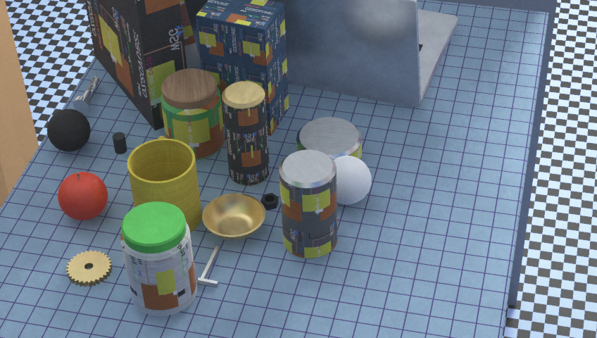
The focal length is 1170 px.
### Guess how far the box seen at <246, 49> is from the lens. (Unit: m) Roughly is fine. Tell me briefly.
I'd say 1.5 m.

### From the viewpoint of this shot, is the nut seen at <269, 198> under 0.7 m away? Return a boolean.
False

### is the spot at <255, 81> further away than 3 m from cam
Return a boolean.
False

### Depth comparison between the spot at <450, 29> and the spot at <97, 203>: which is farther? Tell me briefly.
That would be the spot at <450, 29>.

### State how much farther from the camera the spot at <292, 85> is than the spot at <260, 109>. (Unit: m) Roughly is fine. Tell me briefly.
Approximately 0.2 m.

